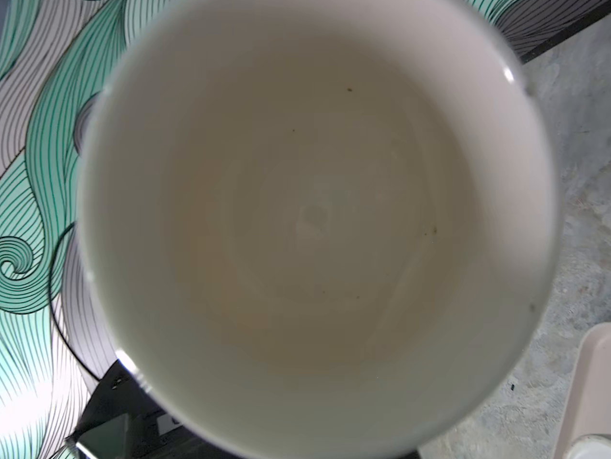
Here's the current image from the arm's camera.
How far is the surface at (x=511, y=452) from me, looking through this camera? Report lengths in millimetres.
It's 374 millimetres away.
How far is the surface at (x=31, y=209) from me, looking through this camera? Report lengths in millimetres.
It's 710 millimetres away.
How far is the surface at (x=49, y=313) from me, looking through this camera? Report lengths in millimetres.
It's 732 millimetres away.
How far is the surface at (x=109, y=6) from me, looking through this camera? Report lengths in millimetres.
It's 668 millimetres away.
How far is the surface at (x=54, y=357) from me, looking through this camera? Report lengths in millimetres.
It's 741 millimetres away.
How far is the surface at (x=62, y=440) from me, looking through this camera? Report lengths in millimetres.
It's 758 millimetres away.
